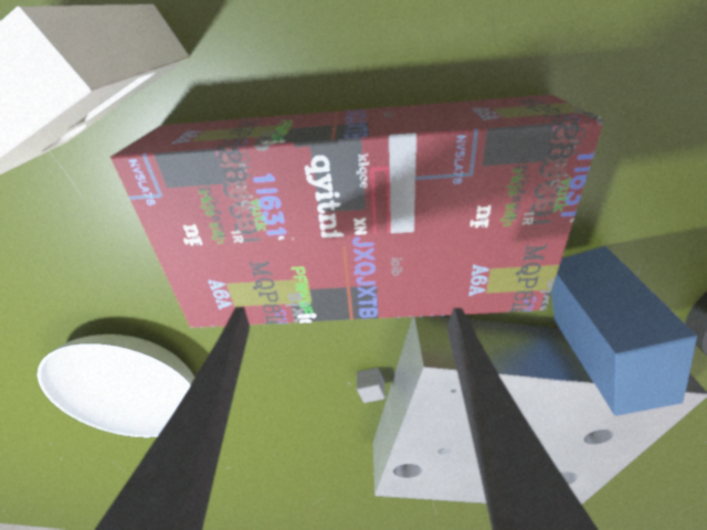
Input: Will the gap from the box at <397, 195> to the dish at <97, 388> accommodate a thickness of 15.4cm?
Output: no
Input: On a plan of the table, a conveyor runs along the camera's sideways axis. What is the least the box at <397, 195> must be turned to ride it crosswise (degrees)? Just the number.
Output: 85
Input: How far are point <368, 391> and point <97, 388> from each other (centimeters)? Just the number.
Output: 23.1
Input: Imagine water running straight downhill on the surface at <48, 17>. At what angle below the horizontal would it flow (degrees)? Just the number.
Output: 90
